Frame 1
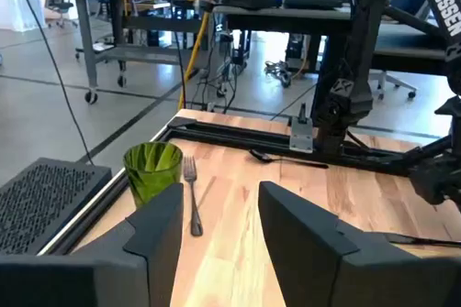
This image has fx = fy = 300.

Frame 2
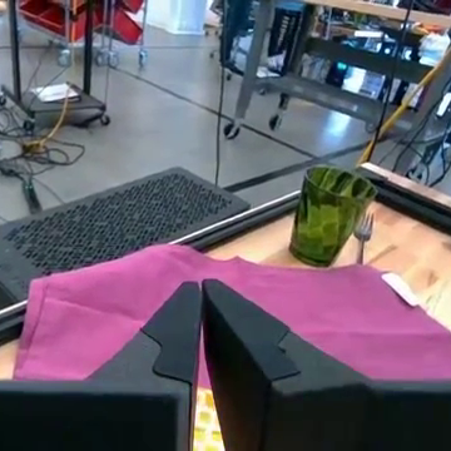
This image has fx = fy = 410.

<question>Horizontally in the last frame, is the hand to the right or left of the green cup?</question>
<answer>Left.</answer>
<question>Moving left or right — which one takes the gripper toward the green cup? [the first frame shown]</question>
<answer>Left.</answer>
